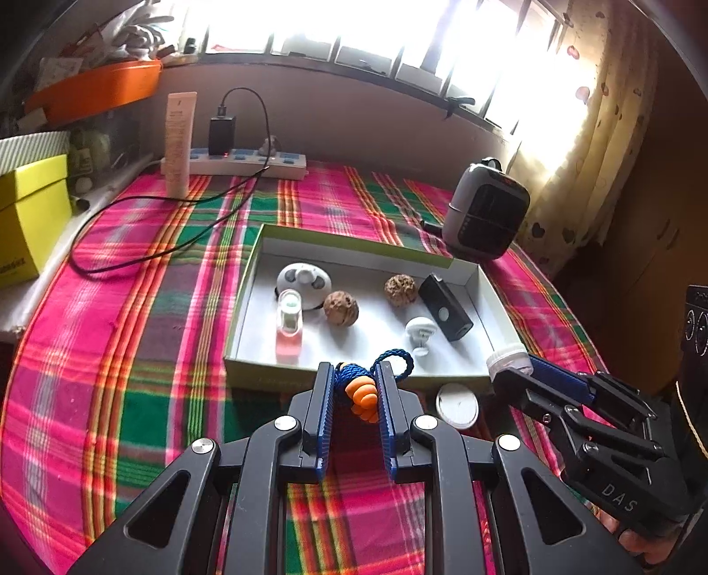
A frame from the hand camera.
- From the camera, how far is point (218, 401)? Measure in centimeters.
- 15.2 cm.
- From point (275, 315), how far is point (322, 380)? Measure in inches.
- 4.7 in.
